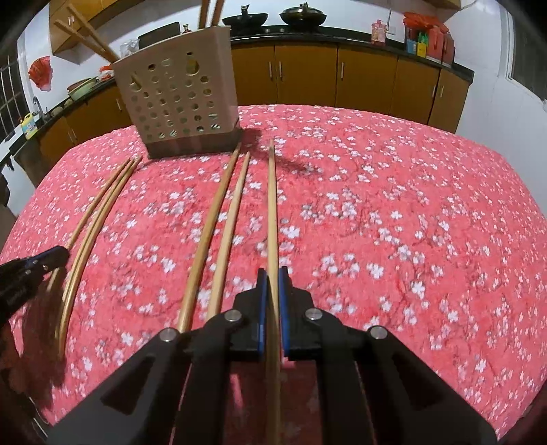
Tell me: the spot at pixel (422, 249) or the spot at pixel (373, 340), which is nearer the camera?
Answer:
The spot at pixel (373, 340).
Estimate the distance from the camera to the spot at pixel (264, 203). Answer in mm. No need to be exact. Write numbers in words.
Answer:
One hundred seventy-five millimetres.
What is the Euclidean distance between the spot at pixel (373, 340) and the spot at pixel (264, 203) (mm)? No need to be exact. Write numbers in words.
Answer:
One hundred thirty-five millimetres.
